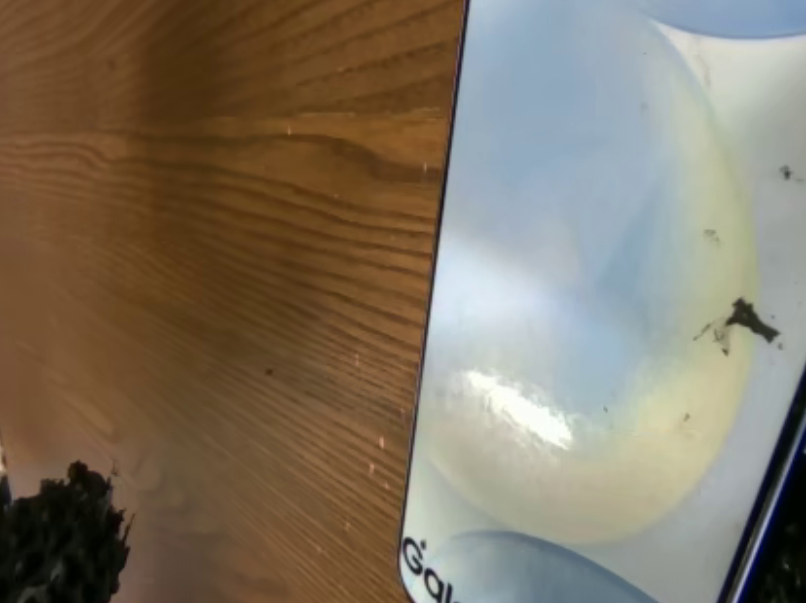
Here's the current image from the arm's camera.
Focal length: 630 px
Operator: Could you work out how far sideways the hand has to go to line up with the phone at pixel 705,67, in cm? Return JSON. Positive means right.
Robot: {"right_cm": 3.5}
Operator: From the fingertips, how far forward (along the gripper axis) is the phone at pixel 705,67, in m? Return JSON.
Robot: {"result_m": 0.017}
